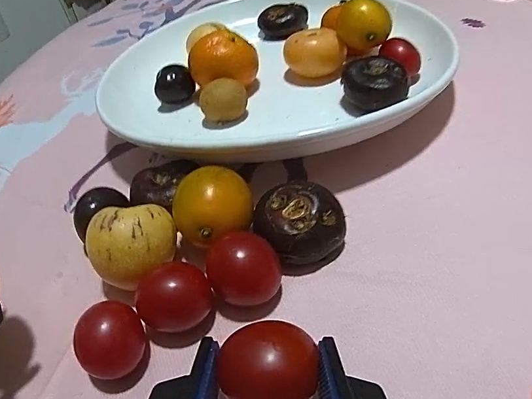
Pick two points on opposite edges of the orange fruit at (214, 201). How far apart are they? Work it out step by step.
Physical size ≈ 3.5 cm
Edge pixels: (174, 219), (248, 187)
Size in the image = sqrt((248 - 174)^2 + (219 - 187)^2) = 81 px
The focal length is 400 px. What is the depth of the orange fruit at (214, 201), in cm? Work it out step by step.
Depth = focal length * physical size / size in the image = 400 * 3.5 / 81 = 17.3 cm
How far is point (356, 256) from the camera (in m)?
0.17
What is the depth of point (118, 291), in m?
0.18
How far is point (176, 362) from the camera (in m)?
0.16
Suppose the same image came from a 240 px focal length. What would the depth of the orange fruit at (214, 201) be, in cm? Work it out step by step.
Depth = focal length * physical size / size in the image = 240 * 3.5 / 81 = 10.4 cm
